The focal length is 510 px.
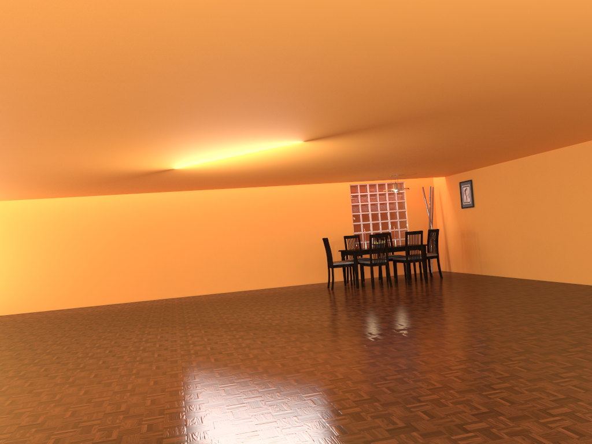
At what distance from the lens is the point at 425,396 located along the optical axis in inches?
103

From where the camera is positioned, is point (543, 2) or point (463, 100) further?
point (463, 100)

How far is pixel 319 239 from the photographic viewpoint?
9.09m

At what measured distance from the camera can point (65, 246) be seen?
8108 mm

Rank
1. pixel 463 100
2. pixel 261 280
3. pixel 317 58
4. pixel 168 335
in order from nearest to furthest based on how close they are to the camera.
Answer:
1. pixel 317 58
2. pixel 463 100
3. pixel 168 335
4. pixel 261 280

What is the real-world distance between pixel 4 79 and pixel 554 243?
6475 mm

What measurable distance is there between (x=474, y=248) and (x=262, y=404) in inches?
260

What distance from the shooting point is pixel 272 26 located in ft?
6.71

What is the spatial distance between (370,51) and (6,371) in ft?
11.8

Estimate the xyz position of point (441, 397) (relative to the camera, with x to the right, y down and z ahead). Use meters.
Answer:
(0.74, 0.89, 2.60)

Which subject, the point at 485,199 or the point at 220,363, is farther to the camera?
the point at 485,199

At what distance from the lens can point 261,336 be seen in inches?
180

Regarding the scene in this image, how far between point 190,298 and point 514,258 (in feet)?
16.4

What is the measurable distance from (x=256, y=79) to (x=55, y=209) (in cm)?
649

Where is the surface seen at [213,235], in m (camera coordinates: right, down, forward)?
(-1.39, 0.23, 8.66)

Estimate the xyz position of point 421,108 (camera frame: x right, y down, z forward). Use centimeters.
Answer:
(90, -82, 368)

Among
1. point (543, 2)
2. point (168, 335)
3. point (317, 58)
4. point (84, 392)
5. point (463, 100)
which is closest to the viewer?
point (543, 2)

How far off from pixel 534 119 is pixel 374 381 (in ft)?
9.27

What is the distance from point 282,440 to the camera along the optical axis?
2.20 metres

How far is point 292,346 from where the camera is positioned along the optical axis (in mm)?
4058

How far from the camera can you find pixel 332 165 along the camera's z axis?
645 centimetres

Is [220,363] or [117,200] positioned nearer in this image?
[220,363]

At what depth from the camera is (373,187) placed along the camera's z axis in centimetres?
938
